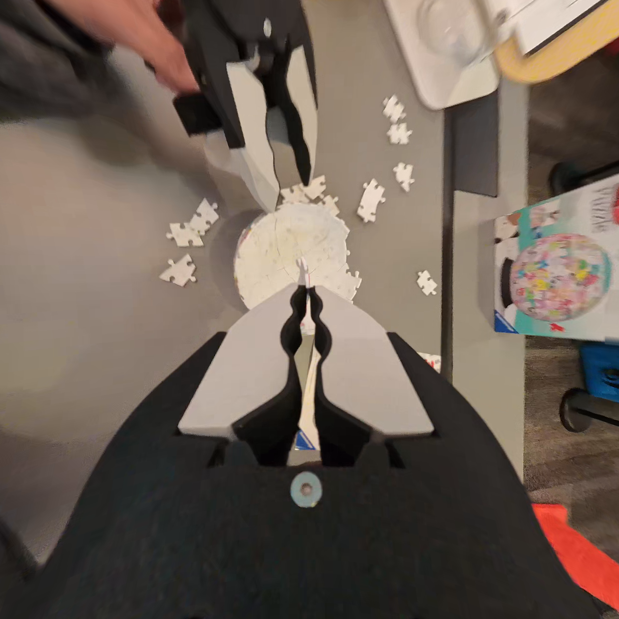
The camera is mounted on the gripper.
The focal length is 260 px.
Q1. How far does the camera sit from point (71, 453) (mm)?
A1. 266

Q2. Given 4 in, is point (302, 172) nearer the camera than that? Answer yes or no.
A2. no

